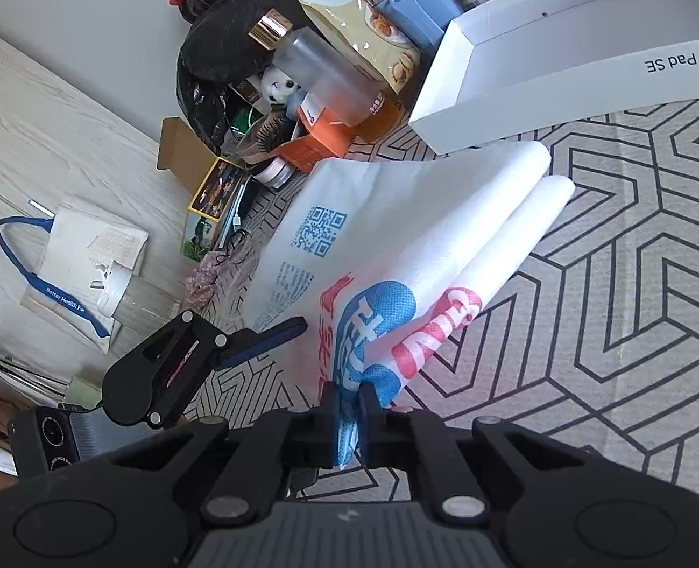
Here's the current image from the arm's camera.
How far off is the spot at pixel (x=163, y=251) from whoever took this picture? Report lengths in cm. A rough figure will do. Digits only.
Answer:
100
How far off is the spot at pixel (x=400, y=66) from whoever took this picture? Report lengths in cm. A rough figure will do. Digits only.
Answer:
38
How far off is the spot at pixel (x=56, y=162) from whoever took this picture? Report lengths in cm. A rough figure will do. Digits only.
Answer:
82
